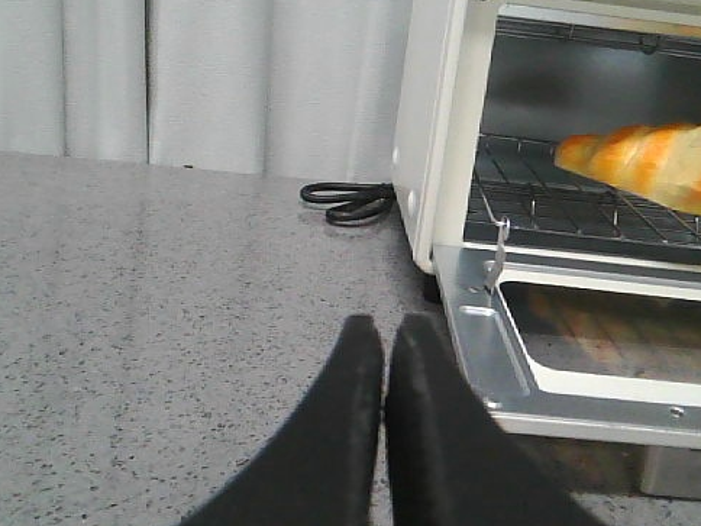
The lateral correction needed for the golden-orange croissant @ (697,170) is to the right.
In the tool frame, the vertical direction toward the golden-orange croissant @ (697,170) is down.
